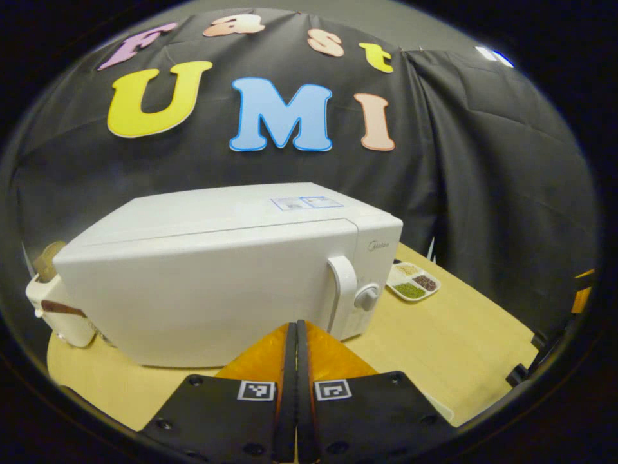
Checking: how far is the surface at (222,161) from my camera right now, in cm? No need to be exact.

56

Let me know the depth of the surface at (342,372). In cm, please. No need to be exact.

8

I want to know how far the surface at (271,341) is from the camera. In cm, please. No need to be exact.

11

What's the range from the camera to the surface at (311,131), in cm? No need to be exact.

66

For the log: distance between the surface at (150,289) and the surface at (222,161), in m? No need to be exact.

0.53

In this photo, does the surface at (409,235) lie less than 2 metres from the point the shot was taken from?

Yes

